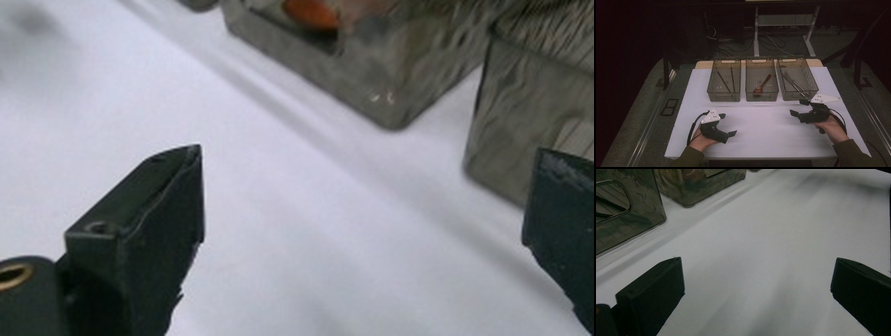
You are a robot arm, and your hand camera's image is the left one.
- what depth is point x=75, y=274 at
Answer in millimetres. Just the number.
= 65
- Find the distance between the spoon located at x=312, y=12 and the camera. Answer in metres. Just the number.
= 0.236
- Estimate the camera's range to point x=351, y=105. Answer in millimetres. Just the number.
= 234
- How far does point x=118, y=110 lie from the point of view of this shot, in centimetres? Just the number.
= 26.0
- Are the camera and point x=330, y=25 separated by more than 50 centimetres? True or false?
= False
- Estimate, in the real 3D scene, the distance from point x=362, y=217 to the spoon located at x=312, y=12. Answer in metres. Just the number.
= 0.114
